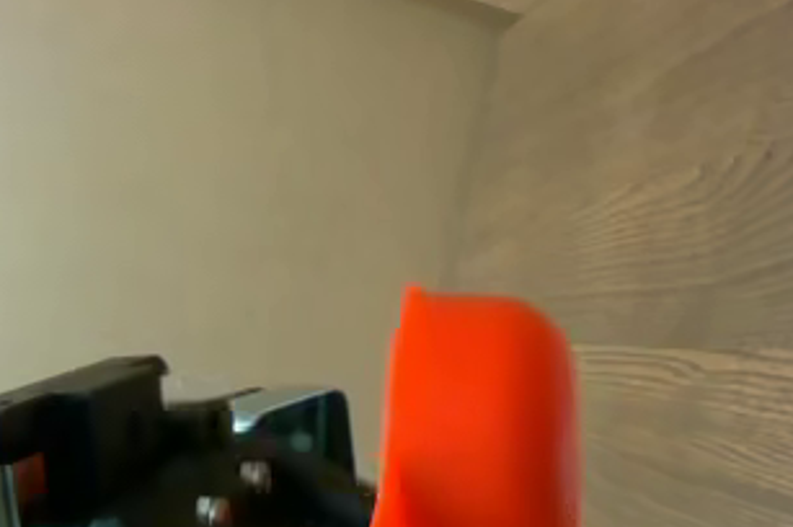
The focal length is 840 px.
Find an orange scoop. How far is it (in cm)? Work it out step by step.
Position in the image: (479, 476)
Endpoints: (382, 454), (576, 482)
Apparent size = √((576 - 382)² + (482 - 454)²) = 196 px
Actual size ≈ 2.9 cm
Depth = focal length × actual size / apparent size = 840 × 2.9 / 196 = 12.4 cm
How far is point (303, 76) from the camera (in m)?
0.941
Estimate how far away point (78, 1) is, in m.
0.872
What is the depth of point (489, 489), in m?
0.118
